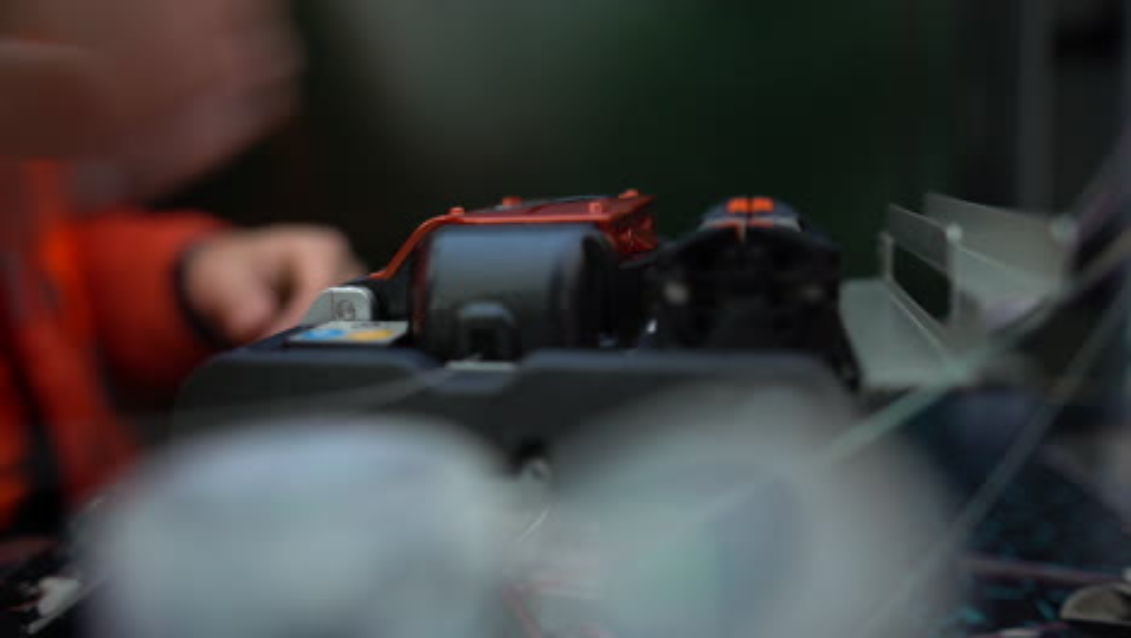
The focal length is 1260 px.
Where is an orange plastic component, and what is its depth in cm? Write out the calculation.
Pixel: (581, 211)
Edge pixels: (370, 276), (651, 216)
Size in the image = √((651 − 370)² + (276 − 216)²) = 287 px
True size ≈ 11.5 cm
Distance = focal length × true size ÷ size in the image = 1260 × 11.5 ÷ 287 = 50.5 cm
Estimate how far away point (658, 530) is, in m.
0.41
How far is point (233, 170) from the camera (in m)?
0.67
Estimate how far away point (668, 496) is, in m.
0.42
